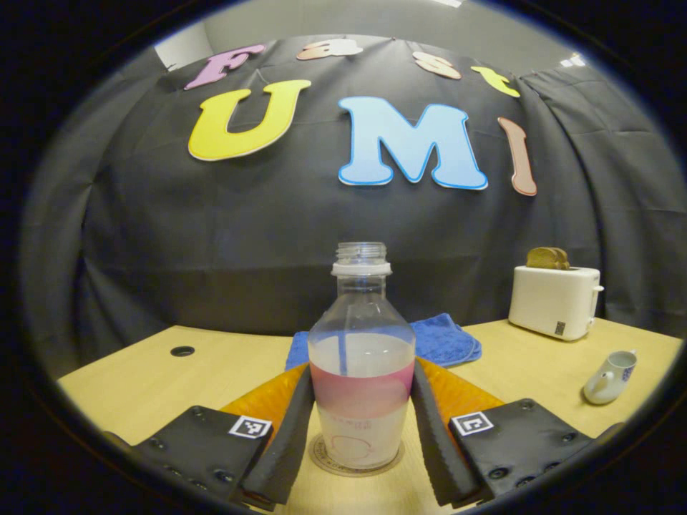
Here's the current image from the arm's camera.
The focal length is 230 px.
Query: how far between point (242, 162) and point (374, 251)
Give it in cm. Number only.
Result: 46
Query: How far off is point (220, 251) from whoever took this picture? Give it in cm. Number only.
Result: 43
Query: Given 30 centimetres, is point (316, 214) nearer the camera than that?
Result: No
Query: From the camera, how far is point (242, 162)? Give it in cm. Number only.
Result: 43
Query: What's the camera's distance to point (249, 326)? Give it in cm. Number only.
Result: 44
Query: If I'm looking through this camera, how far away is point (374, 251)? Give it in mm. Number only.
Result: 117
